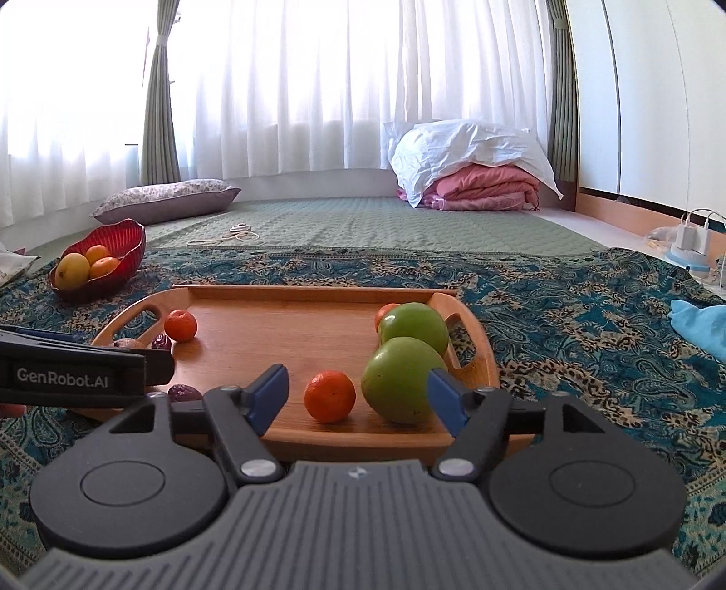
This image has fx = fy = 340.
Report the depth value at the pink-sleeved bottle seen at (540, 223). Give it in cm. I don't see the pink-sleeved bottle anywhere in the frame.
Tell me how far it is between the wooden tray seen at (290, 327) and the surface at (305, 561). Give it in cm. 33 cm
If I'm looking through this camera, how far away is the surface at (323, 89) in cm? 152 cm
